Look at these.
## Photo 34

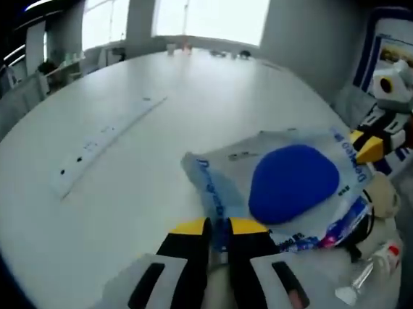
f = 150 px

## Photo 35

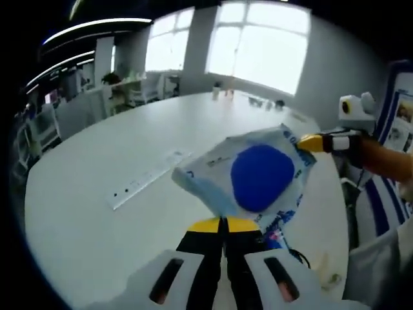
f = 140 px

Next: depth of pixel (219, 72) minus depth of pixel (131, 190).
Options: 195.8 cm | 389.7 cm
195.8 cm
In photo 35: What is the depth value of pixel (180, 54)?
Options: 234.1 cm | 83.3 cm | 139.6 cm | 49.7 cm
234.1 cm
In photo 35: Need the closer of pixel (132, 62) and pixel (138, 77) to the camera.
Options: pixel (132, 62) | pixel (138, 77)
pixel (138, 77)
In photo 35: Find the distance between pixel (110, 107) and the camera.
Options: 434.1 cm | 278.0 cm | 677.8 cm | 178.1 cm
278.0 cm
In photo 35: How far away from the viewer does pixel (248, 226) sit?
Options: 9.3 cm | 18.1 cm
9.3 cm
